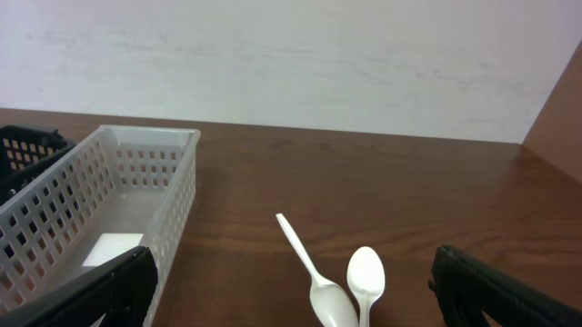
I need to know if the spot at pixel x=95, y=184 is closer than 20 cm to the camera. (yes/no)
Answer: No
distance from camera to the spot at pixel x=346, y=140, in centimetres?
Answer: About 59.7 cm
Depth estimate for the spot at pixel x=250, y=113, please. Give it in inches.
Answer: About 24.0 in
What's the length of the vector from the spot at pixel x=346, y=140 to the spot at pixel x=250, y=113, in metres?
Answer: About 0.204 m
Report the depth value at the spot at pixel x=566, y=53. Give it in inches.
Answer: About 21.8 in
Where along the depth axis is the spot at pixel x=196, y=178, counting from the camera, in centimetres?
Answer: About 43.6 cm
